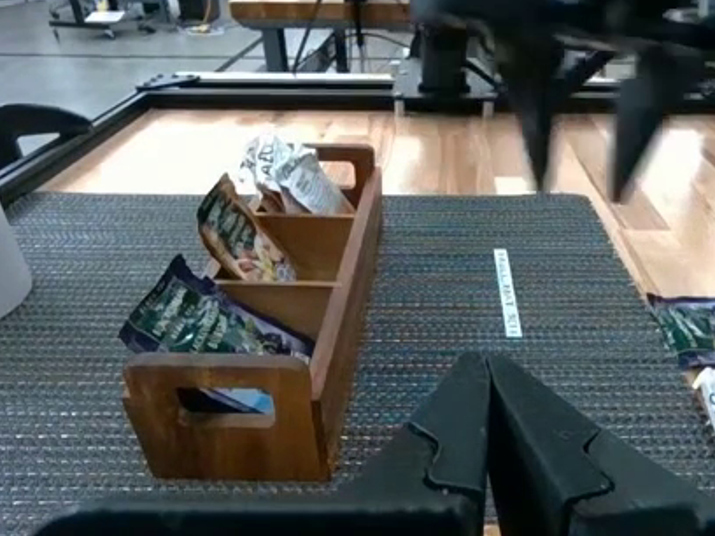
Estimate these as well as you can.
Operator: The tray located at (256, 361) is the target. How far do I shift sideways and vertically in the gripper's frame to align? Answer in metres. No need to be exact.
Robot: Left 0.09 metres, then down 0.05 metres
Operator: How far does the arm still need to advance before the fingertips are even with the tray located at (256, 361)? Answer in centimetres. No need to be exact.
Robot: About 11 centimetres
